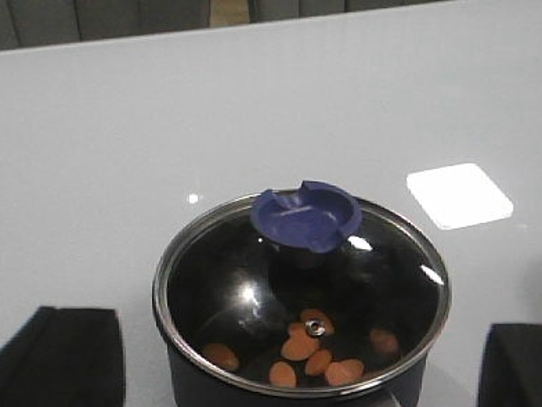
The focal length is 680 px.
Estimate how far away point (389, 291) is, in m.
0.392
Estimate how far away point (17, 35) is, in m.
1.234
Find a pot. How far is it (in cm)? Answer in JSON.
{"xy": [347, 287], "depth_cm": 38.7}
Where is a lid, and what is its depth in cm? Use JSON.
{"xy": [313, 247], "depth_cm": 35.7}
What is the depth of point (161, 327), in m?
0.369
